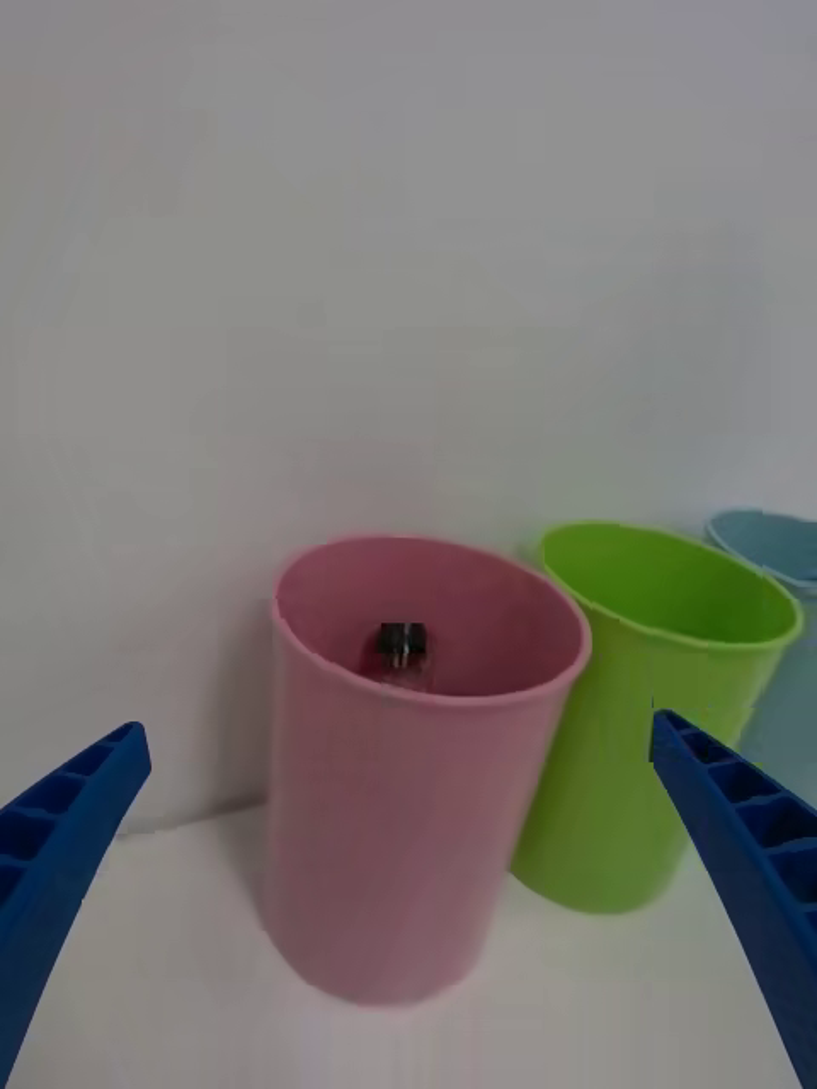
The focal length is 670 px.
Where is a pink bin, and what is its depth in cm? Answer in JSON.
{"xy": [390, 844], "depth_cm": 32.0}
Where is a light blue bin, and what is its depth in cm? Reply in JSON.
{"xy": [783, 727], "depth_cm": 47.4}
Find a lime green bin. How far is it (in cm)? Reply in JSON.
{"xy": [599, 819], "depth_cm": 41.5}
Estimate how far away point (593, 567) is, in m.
0.497
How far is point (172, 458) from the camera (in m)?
0.364
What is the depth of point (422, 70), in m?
0.343
